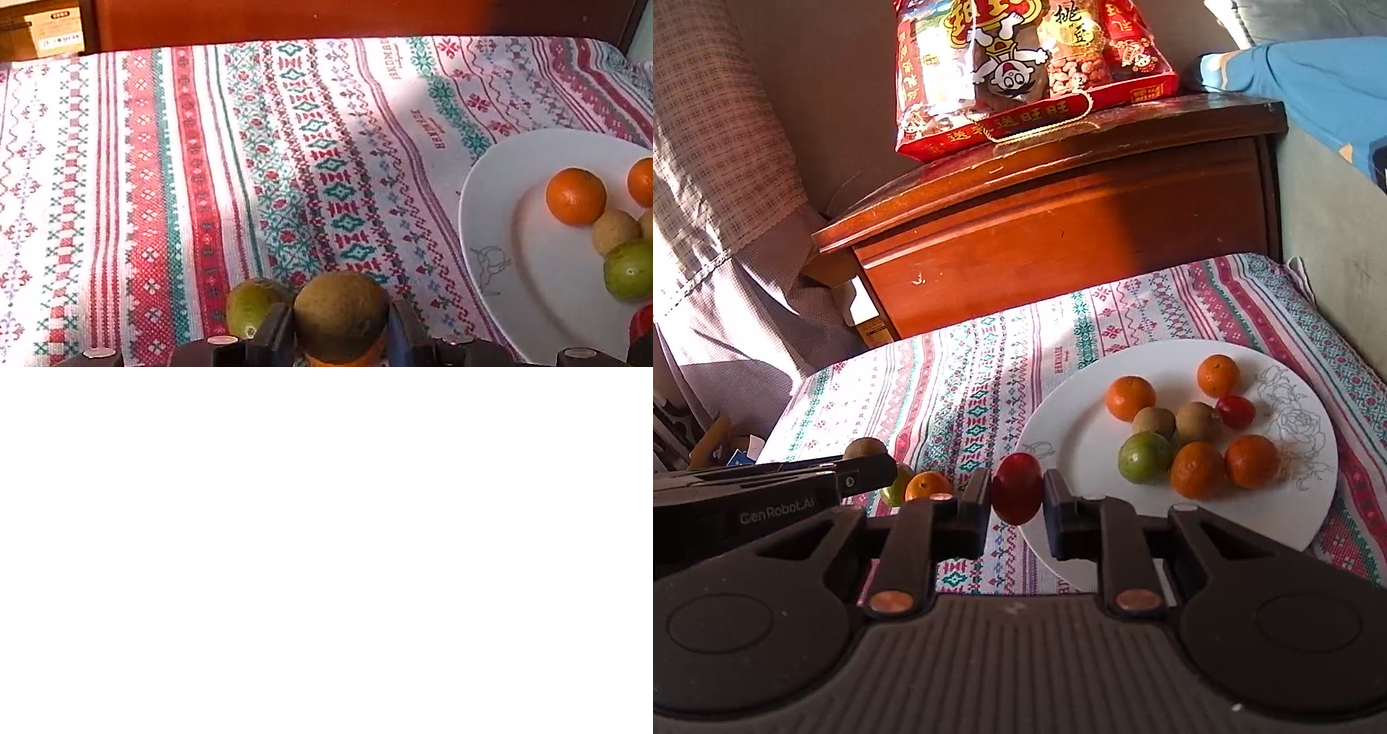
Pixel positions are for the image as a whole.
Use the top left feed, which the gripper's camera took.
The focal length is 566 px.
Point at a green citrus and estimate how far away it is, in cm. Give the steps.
Position in the image: (247, 305)
Endpoints: (227, 326), (277, 281)
Span in the image = sqrt((277 - 227)**2 + (326 - 281)**2) = 67 px
Physical span ~ 2.7 cm
Distance from the camera = focal length * physical span / span in the image = 566 * 2.7 / 67 = 22.8 cm
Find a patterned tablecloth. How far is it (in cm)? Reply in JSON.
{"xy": [41, 203], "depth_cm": 25.7}
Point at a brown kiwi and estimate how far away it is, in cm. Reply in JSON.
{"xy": [339, 314], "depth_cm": 14.3}
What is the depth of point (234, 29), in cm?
36.9
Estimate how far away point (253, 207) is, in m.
0.27
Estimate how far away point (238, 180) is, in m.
0.28
